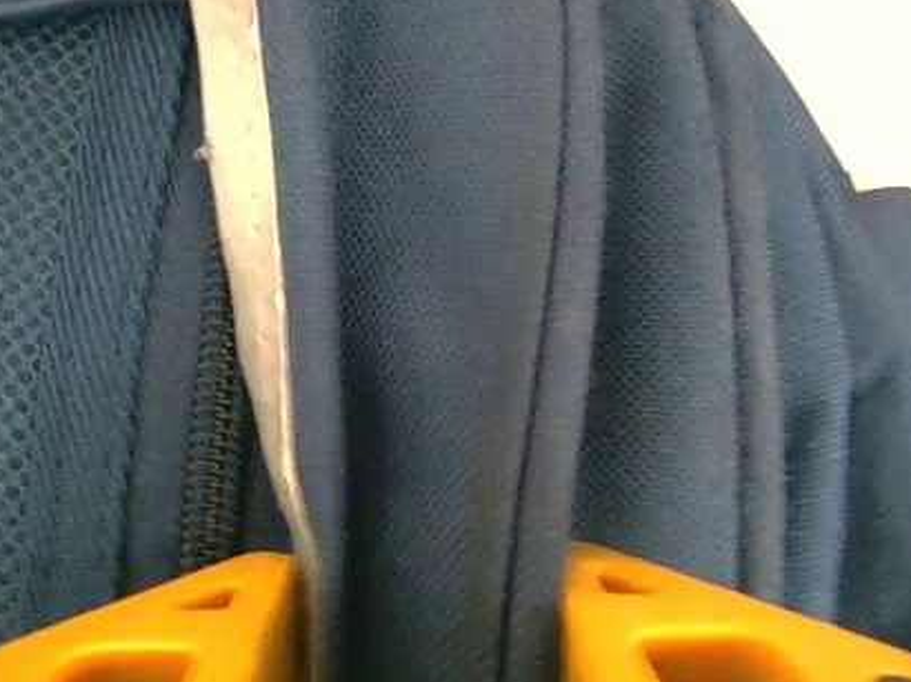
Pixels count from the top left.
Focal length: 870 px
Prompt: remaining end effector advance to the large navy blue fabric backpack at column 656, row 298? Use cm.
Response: 1.6

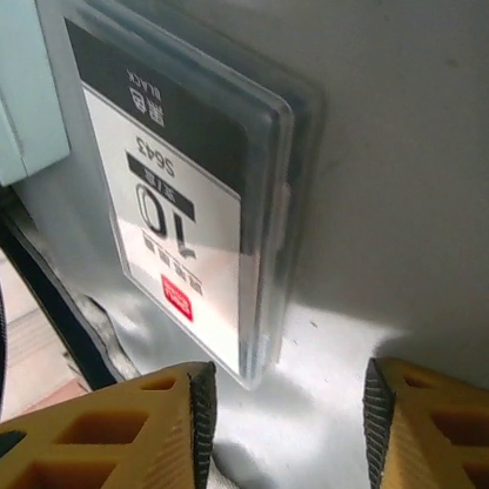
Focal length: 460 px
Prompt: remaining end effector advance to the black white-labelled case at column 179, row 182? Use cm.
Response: 1.4

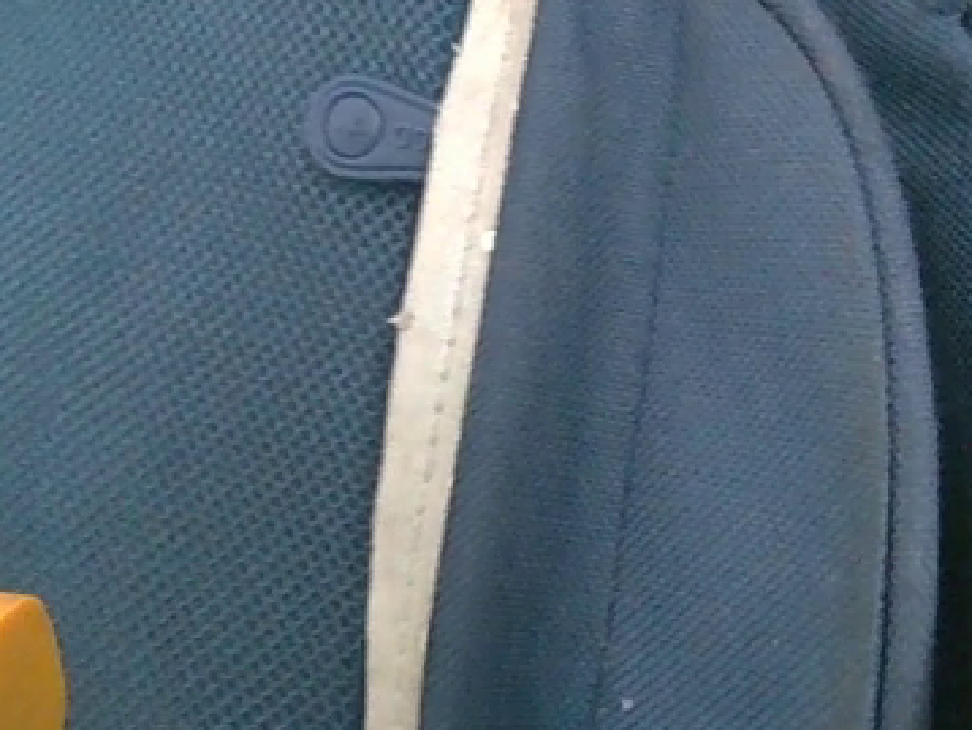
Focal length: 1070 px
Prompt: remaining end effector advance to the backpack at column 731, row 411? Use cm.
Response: 2.3

